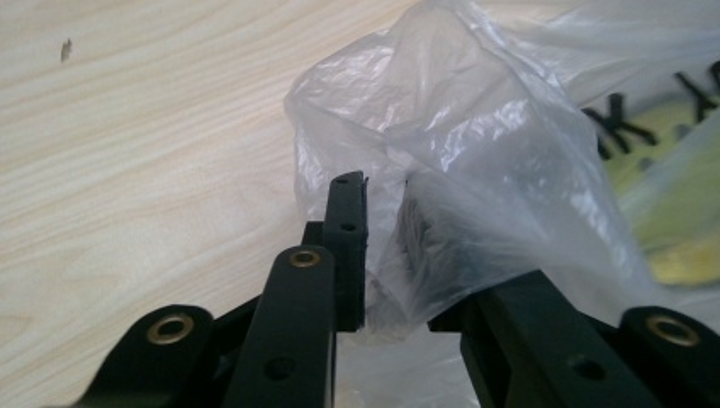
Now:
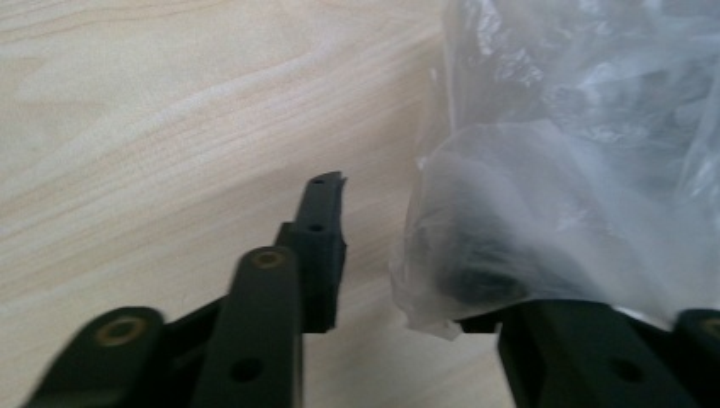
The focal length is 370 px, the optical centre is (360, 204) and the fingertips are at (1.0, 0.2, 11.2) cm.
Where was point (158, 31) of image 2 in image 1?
[162, 222]
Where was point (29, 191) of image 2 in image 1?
[64, 343]
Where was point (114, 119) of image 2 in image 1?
[128, 285]
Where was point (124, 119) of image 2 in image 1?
[135, 284]
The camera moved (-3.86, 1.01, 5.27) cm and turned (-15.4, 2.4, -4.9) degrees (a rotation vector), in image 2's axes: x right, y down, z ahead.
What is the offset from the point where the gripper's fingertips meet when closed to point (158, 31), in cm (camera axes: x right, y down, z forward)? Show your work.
In image 1: (162, 222)
Lens distortion: small
With the camera's turn undone = (162, 222) rotated by (15.4, -2.4, 4.9) degrees = (139, 102)
Disparity in y = 102 - 31 = 71 px
Pixels from centre = 102 - 204 = -102 px
Depth = (focal length · move down - pixels from centre · move ahead) / disparity = (370 · 1.01 - (-102) · 5.27) / 71 = (373.7 - (-537.54)) / 71 = 911.24 / 71 = 12.8 cm
Right of the camera = (x - centre x) · depth / focal length = (158 - 360) · 12.8 / 370 = -7.0 cm
Down from the camera = (y - centre y) · depth / focal length = (31 - 204) · 12.8 / 370 = -6.0 cm
Offset = (right, down, depth) - fingertips = (-7.0, -6.0, 12.8) - (1.0, 0.2, 11.2) = (-8.0, -6.2, 1.6) cm
If I closed now, would that point be between the fingertips? no
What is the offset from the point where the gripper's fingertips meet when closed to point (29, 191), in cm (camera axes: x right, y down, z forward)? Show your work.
In image 1: (64, 343)
Lens distortion: small, but the point shifts too little to triangulate reliably
Estimated depth ≈ 11.9 cm
Right of the camera ≈ -10.8 cm
Down from the camera ≈ -0.4 cm
Offset = (right, down, depth) - fingertips = (-10.8, -0.4, 11.9) - (1.0, 0.2, 11.2) = (-11.8, -0.6, 0.7) cm
If I closed now, would that point be between the fingertips? no
